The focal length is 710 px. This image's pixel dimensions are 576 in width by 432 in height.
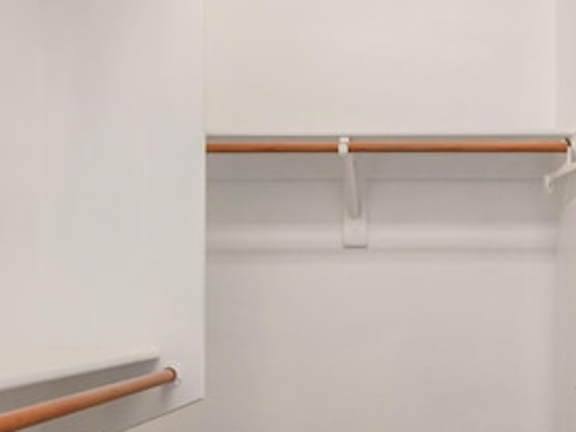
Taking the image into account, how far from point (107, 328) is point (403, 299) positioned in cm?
99

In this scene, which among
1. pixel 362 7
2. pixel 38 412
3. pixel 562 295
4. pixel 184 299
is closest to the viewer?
pixel 38 412

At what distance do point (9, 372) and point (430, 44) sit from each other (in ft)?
5.59

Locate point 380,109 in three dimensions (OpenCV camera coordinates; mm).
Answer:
(309, -344, 2352)

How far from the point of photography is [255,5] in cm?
246

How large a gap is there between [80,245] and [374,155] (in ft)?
3.25

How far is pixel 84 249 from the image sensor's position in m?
1.66

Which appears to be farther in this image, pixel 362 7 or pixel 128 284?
pixel 362 7

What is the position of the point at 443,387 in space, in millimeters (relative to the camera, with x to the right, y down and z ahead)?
(498, 551, 2215)

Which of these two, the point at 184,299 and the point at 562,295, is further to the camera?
the point at 562,295

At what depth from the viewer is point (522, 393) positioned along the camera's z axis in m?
2.16

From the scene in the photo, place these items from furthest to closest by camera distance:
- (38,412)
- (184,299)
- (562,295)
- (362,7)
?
(362,7)
(562,295)
(184,299)
(38,412)

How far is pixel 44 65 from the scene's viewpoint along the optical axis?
5.60 ft

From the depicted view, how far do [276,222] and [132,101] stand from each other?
799mm

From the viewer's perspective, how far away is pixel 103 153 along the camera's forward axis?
1.67 m

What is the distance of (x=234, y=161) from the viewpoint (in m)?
2.38

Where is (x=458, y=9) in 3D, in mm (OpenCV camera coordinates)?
(560, -672, 2340)

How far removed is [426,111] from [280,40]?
0.53 metres

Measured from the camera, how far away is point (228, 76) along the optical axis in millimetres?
2452

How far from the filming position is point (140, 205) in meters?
1.63

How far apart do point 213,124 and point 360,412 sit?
1.04 m

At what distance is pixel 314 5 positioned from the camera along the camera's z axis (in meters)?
2.43

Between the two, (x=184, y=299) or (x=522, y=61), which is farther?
(x=522, y=61)
